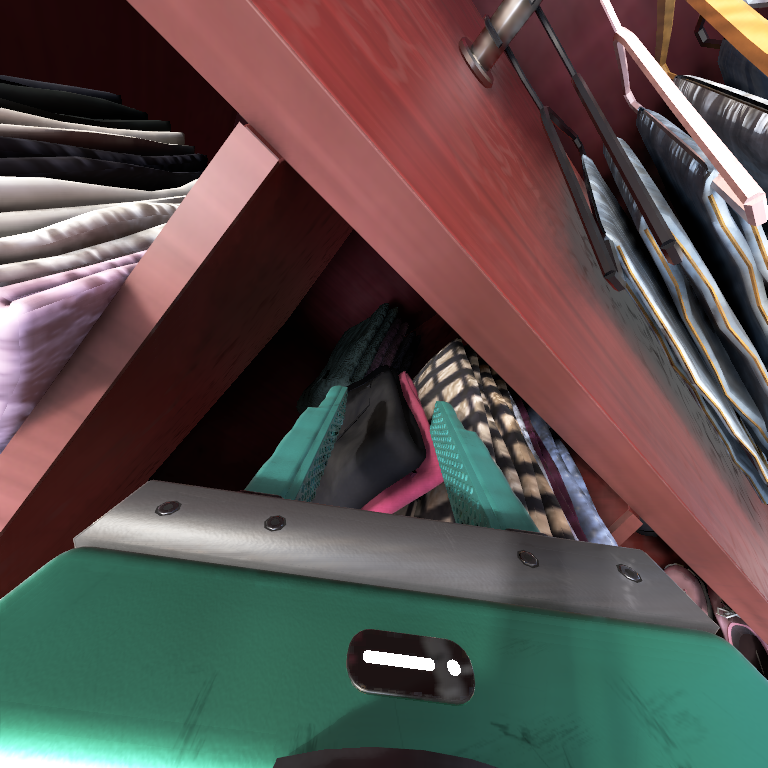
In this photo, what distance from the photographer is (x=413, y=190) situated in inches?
4.69

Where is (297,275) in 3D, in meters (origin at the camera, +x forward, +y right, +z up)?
(0.442, -0.130, 0.163)

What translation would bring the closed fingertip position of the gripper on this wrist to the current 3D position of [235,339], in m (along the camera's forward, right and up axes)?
(0.152, -0.185, 0.072)

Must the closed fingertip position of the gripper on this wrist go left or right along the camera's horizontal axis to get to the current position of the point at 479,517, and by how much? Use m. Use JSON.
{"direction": "right", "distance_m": 0.029}

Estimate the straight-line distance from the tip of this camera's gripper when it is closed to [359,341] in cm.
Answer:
50.8

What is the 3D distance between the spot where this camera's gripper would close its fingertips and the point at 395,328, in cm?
59.2

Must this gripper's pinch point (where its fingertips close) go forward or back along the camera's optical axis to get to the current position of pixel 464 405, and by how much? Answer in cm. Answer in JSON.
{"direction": "forward", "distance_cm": 3.5}

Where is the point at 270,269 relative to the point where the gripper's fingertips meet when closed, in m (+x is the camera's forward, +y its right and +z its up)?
(0.046, -0.102, 0.117)

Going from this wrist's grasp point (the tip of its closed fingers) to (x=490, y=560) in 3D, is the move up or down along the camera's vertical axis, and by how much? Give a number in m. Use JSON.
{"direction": "down", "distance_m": 0.022}

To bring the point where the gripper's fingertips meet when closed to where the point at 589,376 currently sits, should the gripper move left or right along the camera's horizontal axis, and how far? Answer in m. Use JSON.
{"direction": "right", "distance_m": 0.120}

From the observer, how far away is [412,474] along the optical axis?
21.1cm

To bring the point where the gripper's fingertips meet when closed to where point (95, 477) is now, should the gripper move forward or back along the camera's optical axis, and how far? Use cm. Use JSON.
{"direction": "forward", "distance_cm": 2.9}

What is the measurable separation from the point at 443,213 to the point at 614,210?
0.31m

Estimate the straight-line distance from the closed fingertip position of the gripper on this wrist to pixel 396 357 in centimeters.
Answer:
56.0

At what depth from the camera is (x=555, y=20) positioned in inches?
16.85

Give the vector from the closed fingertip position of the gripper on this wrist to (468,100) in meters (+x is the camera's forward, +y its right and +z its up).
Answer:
(0.017, 0.061, 0.234)

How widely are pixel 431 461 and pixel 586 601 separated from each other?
0.501 feet

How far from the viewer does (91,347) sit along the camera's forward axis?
0.425 feet

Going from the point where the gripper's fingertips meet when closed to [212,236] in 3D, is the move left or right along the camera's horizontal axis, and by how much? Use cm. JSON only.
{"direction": "left", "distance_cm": 7.7}

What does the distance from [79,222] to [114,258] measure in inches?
0.63
